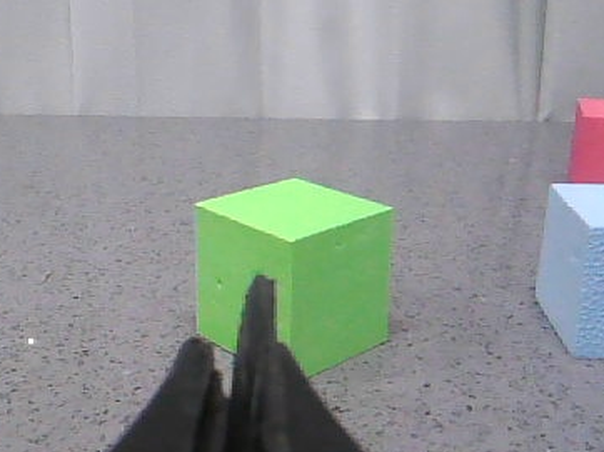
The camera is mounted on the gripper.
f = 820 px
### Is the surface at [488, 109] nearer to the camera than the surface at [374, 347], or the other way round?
The surface at [374, 347]

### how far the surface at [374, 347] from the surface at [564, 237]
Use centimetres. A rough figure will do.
Roughly 10 centimetres

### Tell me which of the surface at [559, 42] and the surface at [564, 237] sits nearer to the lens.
The surface at [564, 237]

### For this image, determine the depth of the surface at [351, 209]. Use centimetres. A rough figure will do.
Roughly 34 centimetres

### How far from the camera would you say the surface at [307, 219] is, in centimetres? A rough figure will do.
Roughly 33 centimetres

